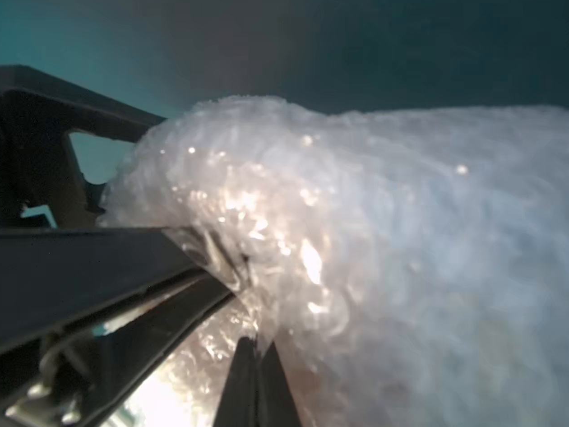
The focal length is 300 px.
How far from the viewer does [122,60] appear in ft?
0.579

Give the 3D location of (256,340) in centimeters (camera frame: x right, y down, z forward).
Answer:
(-0.9, 3.5, 9.3)

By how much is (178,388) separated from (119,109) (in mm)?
91

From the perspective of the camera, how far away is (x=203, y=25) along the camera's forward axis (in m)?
0.151

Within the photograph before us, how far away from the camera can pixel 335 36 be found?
0.132 m

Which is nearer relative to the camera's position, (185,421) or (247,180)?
(247,180)

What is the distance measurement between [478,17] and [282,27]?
7.5 centimetres

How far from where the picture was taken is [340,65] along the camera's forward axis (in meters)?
0.134

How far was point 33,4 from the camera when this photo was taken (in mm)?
200

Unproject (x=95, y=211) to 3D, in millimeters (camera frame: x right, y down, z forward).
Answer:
(-77, -1, 114)

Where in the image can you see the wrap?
[447,267]

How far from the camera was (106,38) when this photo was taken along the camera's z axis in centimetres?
17.8

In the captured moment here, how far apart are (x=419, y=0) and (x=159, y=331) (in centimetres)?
14.2

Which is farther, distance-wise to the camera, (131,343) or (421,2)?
(421,2)

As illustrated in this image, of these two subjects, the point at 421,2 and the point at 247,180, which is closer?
the point at 247,180

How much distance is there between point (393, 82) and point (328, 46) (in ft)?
0.103

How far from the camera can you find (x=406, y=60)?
0.125 metres

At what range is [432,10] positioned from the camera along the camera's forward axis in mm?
118
